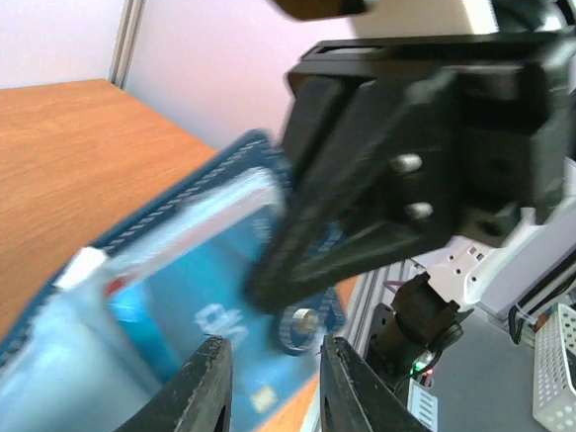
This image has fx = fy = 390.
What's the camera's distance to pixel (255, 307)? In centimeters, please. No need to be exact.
~12 cm

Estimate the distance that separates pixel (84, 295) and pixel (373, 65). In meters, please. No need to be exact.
~0.11 m

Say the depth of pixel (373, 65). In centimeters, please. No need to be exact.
~13 cm

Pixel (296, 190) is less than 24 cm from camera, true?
Yes

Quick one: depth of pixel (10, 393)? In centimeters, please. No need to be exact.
~8 cm

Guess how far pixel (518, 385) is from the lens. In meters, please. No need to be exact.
~0.65 m

